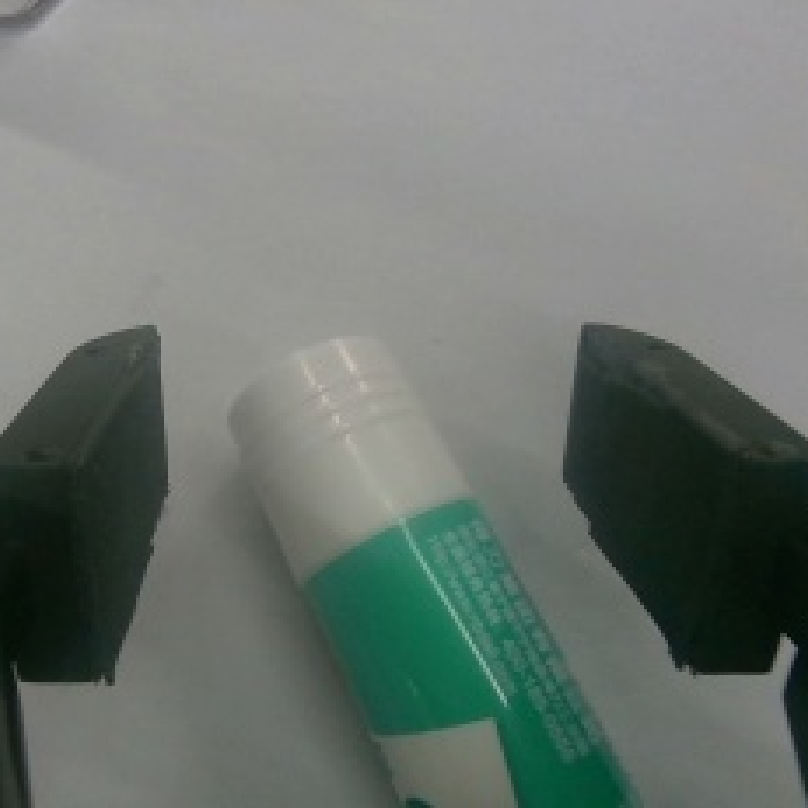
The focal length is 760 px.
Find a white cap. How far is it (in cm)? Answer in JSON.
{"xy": [348, 463], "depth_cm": 9.5}
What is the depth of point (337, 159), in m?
0.15
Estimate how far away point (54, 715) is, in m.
0.10
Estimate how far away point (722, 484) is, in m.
0.07
